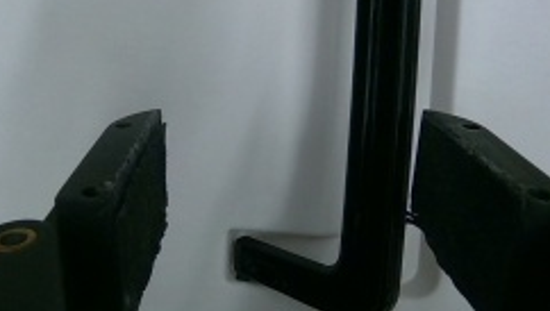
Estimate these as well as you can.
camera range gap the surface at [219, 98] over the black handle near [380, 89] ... 1 inch.
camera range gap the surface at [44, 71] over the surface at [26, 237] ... 3 inches.
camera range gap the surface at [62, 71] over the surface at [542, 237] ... 3 inches.
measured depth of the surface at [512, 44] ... 5 inches.
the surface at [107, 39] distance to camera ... 5 inches.
